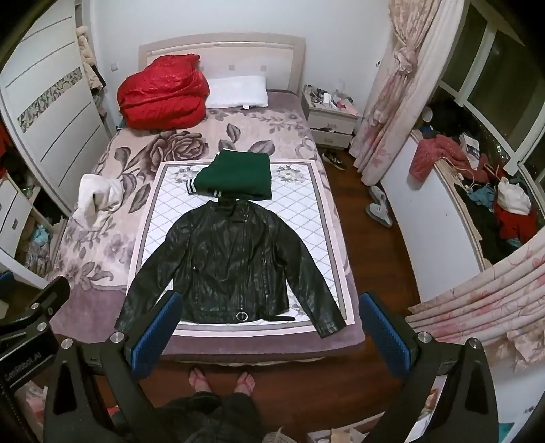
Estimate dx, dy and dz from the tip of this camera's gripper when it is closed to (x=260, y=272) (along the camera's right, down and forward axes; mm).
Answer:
(-45, 122, 680)

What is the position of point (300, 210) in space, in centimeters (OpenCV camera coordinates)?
(13.9, -10.2, 98.8)

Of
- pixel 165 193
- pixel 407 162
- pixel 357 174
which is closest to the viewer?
pixel 165 193

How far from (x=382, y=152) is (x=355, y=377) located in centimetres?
171.0

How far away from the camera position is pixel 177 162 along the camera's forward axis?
1062 millimetres

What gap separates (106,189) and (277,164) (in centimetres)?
94.6

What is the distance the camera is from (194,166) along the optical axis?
1062 millimetres

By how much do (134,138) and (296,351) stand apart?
1602mm

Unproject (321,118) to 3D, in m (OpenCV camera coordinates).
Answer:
(0.471, -1.060, 1.715)

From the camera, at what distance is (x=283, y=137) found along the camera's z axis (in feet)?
4.218

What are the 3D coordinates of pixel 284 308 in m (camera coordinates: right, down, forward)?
(0.049, 0.286, 0.745)

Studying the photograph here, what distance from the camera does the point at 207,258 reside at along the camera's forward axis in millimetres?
802

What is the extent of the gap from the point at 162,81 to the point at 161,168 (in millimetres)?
674

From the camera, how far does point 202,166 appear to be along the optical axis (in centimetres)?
106.7

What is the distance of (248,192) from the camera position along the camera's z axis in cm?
95.3

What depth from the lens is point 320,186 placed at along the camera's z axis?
3.562ft

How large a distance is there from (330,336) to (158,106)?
160.6 cm

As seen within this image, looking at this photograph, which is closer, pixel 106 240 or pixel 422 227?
pixel 106 240

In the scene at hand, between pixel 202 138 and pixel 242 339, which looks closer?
pixel 242 339

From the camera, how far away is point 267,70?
4.921ft

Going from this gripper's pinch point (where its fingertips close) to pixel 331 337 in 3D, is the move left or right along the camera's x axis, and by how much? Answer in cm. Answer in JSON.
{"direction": "right", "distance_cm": 22.8}

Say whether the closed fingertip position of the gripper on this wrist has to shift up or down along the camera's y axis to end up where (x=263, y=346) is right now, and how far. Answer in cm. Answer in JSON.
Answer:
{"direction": "down", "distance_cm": 37.1}

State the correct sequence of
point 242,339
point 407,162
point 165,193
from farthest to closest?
point 407,162 > point 165,193 > point 242,339

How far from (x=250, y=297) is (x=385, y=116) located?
1610mm

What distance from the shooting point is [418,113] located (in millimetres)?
1090

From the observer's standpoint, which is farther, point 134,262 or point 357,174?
point 357,174

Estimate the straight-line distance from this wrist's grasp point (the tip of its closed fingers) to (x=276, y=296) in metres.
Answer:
0.666
